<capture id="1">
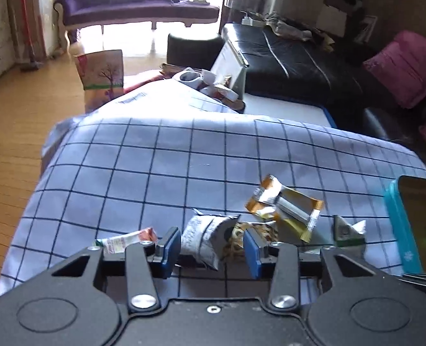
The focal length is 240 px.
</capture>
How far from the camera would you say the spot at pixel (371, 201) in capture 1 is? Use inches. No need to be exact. 11
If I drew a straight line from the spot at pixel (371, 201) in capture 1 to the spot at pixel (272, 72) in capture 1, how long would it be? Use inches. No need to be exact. 36
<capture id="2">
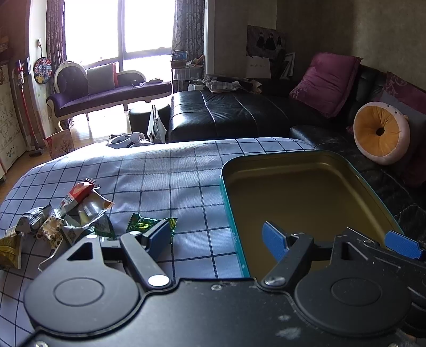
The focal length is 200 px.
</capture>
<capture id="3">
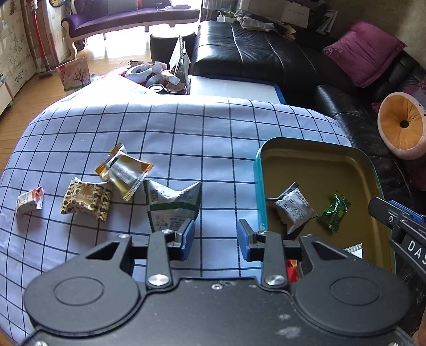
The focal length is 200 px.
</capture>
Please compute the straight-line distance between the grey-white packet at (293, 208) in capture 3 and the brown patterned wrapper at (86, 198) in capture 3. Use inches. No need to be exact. 9
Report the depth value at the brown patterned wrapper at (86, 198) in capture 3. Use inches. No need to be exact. 8
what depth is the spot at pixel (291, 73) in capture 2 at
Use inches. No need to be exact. 74
